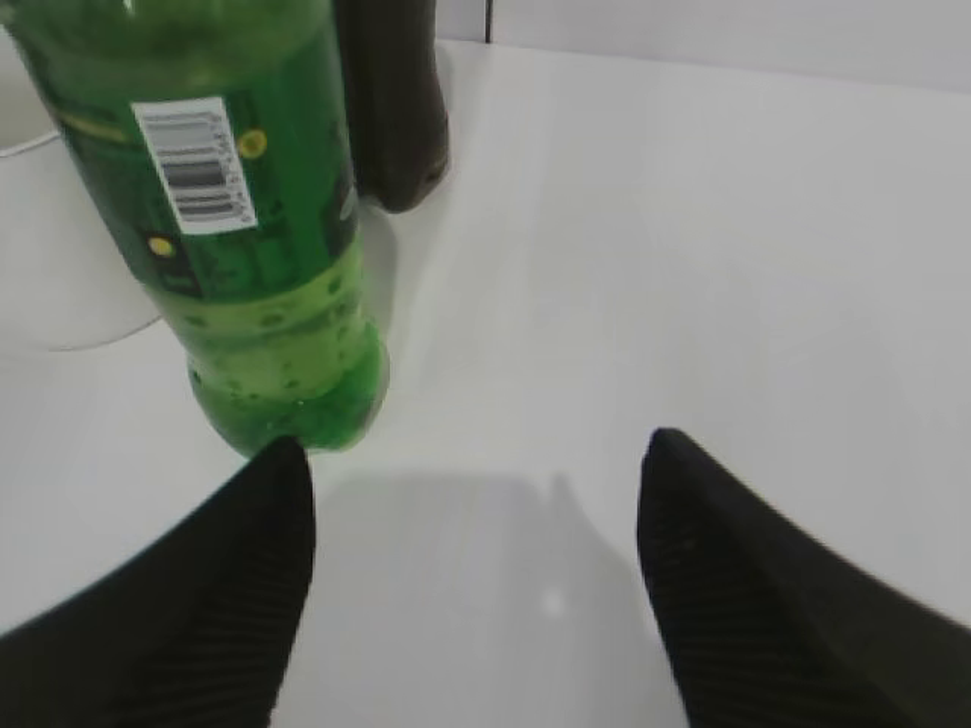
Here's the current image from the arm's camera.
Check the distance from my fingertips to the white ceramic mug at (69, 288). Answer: Estimated at 170 mm.
